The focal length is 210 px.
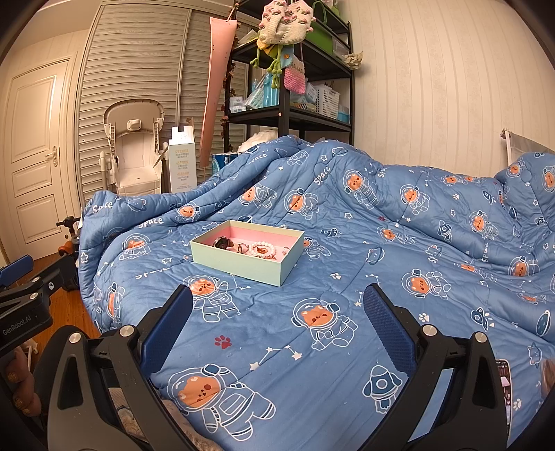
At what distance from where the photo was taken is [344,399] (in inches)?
6.19

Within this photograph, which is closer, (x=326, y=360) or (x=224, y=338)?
(x=326, y=360)

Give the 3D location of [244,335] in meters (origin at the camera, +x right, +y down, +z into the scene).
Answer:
(-0.043, 0.145, 0.249)

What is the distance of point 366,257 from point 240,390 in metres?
0.37

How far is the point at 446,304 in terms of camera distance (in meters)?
0.27

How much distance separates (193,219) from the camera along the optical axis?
59.8 cm

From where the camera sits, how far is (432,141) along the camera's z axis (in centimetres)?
103.3

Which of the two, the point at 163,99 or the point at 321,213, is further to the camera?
the point at 163,99

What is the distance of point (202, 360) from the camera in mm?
199

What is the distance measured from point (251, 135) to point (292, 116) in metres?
1.36

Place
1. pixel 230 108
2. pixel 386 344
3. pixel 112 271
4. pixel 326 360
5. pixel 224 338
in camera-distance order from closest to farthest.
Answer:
1. pixel 386 344
2. pixel 326 360
3. pixel 224 338
4. pixel 112 271
5. pixel 230 108

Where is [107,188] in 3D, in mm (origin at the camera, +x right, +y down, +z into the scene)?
(-1161, -243, 1104)

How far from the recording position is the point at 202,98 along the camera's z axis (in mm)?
1576

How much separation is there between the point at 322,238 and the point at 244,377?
411mm

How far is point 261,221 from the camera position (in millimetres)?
631

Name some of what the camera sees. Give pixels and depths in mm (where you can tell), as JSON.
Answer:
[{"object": "pearl bracelet", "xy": [262, 248]}, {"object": "dark watch", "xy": [222, 241], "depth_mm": 448}, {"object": "phone", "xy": [504, 385]}, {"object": "pale green box", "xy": [242, 265], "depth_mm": 368}, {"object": "blue quilt", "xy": [381, 243]}]

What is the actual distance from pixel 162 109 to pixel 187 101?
286 millimetres

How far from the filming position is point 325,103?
115.4 centimetres
